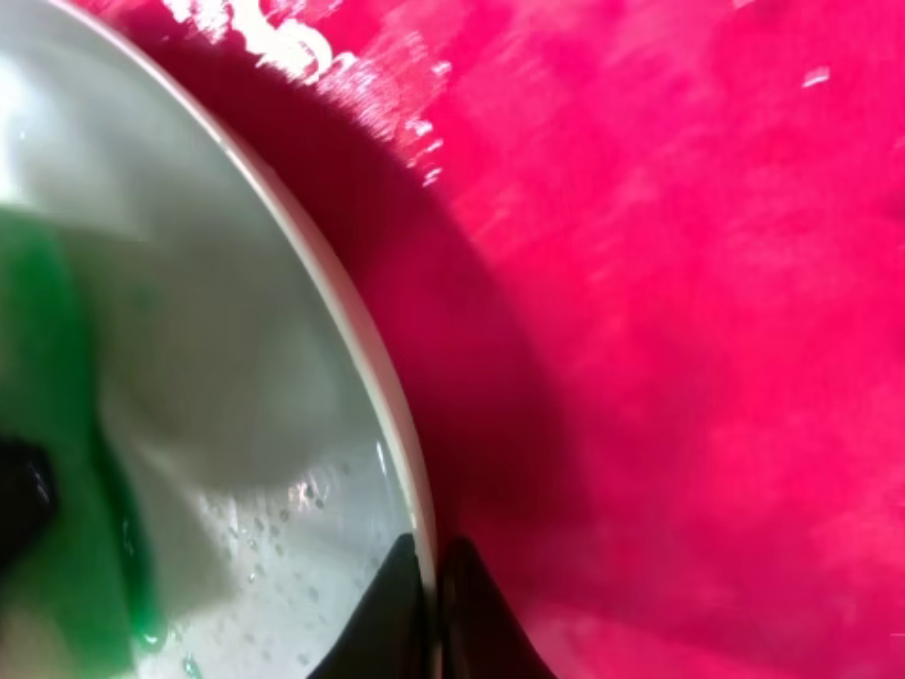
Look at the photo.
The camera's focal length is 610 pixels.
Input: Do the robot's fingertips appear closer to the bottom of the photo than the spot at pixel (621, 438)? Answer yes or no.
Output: Yes.
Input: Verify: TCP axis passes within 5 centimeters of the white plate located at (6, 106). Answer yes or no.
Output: No
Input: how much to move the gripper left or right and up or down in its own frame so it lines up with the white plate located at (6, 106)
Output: Move the gripper 7.6 centimeters left and 6.4 centimeters up.
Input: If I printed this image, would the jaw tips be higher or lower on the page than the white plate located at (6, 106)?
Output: The jaw tips are lower in the image.
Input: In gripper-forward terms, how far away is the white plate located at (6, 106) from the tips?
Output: Roughly 4.3 centimeters ahead of the tips.
